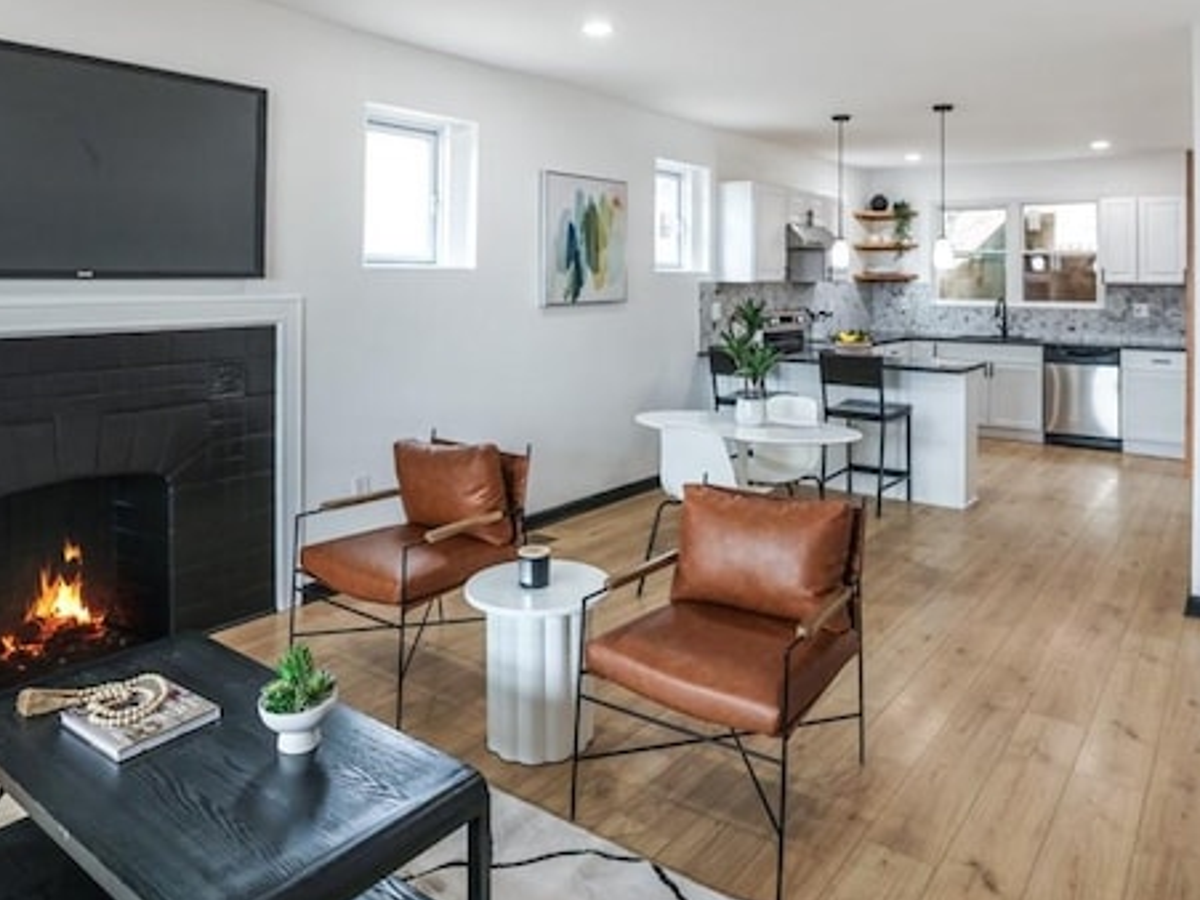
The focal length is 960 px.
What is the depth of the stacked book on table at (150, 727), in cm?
210.5
